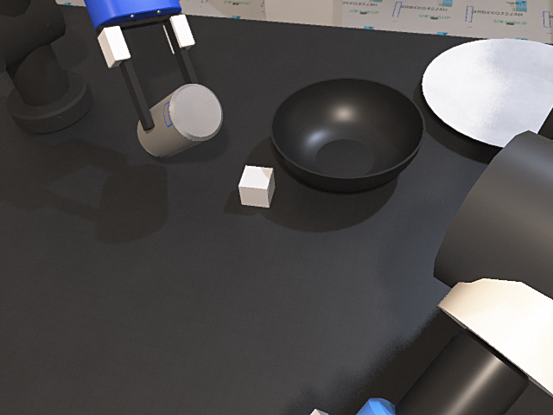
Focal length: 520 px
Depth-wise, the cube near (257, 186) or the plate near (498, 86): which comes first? the cube
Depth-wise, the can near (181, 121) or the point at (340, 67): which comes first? the can near (181, 121)
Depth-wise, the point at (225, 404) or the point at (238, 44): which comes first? the point at (225, 404)
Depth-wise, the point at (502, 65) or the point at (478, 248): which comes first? the point at (478, 248)
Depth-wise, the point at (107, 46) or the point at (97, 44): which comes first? the point at (107, 46)
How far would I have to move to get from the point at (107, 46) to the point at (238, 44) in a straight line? 375 mm
